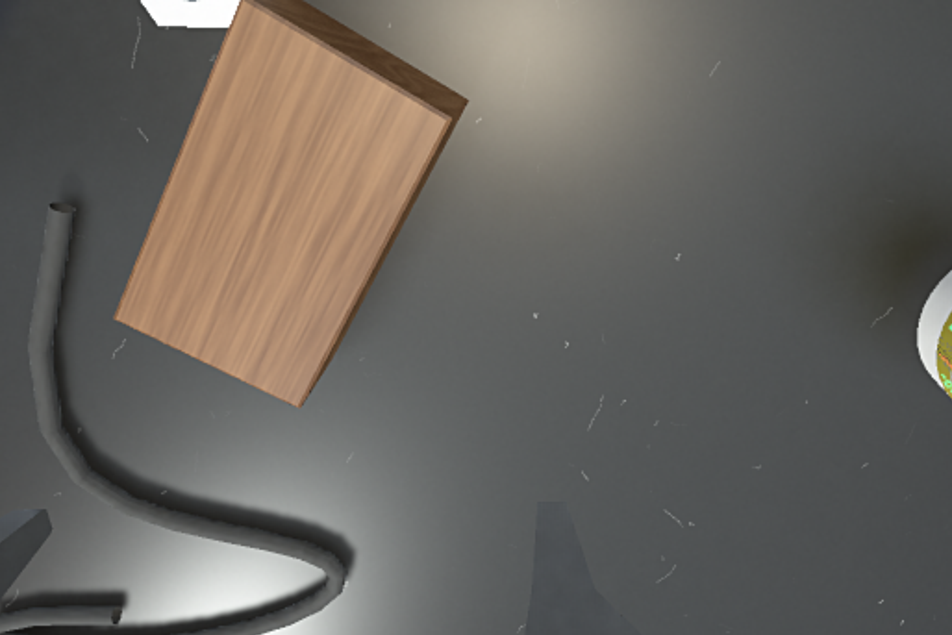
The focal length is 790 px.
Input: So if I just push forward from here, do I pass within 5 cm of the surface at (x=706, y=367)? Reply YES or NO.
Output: NO.
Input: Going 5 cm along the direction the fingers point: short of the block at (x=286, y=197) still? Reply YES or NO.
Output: YES.
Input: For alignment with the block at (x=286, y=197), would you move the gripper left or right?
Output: Left.
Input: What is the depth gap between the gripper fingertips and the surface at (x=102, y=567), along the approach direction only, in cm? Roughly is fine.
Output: 14 cm.
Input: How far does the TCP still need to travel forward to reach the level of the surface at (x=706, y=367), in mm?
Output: 138 mm.
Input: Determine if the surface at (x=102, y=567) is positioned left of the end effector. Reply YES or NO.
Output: YES.
